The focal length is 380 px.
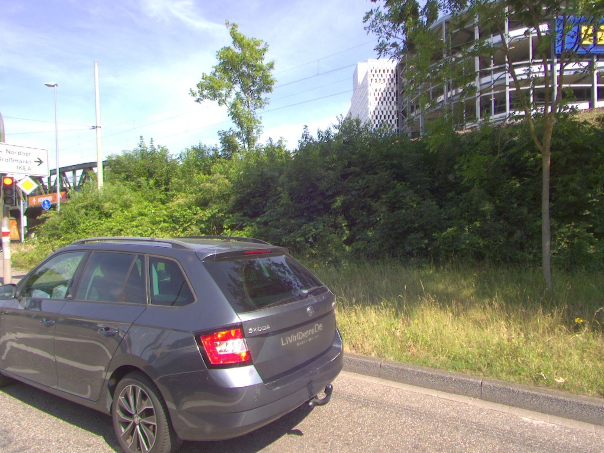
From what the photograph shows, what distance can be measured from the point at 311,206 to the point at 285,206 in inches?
31.7

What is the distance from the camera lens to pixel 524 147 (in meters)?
12.1

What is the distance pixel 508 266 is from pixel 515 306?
2.93 m

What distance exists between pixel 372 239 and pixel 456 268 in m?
2.24

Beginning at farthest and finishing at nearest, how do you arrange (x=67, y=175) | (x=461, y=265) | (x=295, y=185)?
(x=67, y=175) > (x=295, y=185) > (x=461, y=265)

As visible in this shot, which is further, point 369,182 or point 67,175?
point 67,175

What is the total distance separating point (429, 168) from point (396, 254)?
326 centimetres

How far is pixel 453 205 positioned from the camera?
37.8 ft

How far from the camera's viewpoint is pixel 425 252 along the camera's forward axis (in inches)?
398

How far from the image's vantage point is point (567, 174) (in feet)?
35.9

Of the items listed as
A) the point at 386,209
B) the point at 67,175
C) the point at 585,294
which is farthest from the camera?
the point at 67,175

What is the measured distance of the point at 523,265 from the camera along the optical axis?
892 cm

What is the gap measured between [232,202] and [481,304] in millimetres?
8605

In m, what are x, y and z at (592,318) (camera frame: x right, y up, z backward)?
(4.16, -1.27, -5.41)

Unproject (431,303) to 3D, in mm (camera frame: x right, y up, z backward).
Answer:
(2296, -1307, -6719)

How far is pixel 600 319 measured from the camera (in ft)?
18.2

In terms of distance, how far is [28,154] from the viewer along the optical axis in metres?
11.9

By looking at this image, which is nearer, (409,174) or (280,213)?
(280,213)

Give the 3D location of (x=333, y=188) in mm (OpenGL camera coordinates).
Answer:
(960, 1111, -11806)

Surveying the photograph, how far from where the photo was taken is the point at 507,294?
23.7 feet

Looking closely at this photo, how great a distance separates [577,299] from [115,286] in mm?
7289

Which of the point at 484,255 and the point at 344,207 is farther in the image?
the point at 344,207

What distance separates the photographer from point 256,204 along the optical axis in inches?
528
